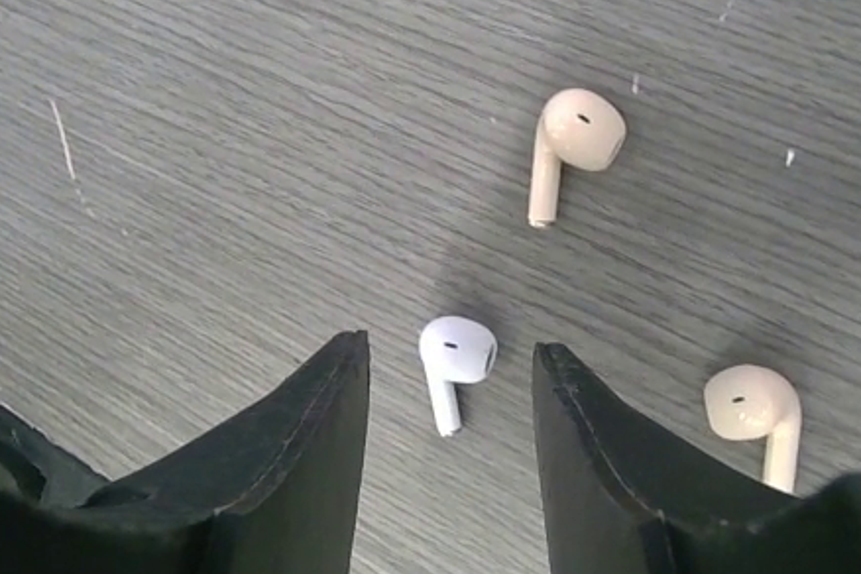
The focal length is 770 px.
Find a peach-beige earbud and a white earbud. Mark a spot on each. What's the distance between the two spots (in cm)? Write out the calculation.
Peach-beige earbud: at (582, 130), depth ≈ 15.5 cm
White earbud: at (753, 401), depth ≈ 15.2 cm
Offset in the image plane ≈ 6.4 cm
Depth offset = 15.5 - 15.2 = 0.3 cm
Straight-line distance = sqrt(offset in the image plane^2 + depth offset^2) = sqrt(6.4^2 + 0.3^2) = 6.4 cm
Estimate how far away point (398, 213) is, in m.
0.189
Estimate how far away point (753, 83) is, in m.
0.153
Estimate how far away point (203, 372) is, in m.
0.223
